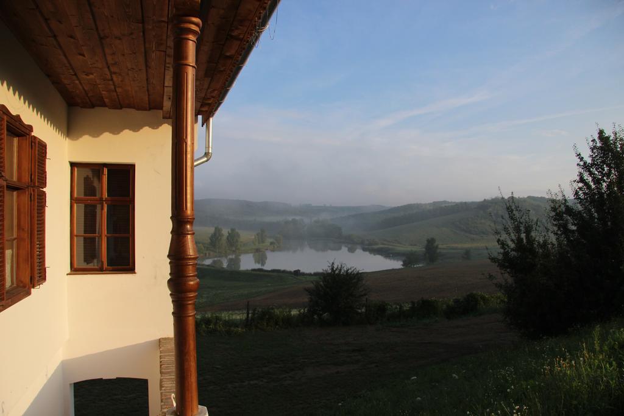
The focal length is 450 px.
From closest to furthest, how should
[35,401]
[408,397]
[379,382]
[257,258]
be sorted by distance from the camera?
[35,401], [408,397], [379,382], [257,258]

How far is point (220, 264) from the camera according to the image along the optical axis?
63844 millimetres

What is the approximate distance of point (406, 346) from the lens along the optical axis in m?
15.4

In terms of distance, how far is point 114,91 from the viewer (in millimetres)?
4535

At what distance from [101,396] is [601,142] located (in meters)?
13.8

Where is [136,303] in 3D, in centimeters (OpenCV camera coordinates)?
(-208, 113, 529)

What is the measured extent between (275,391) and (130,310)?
7074 mm

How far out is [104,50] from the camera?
3430mm

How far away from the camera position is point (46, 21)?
9.71 feet

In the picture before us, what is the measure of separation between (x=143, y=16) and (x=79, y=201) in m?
3.02

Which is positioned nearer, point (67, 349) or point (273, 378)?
point (67, 349)

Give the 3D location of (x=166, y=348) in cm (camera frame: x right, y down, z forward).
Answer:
(-168, 163, 517)

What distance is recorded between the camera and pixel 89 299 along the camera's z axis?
5.14 metres

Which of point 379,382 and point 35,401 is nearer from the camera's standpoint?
point 35,401

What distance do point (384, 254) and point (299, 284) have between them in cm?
4313

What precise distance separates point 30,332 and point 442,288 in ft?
95.9

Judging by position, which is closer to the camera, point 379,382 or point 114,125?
point 114,125

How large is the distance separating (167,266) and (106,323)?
3.04ft

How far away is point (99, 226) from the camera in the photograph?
5.27 m

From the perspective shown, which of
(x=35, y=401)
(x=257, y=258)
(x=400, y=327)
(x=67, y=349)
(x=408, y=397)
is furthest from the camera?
(x=257, y=258)

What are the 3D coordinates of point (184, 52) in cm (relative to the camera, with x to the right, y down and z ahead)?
(-67, -82, 235)

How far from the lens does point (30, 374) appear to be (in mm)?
3762

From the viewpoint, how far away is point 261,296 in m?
31.9
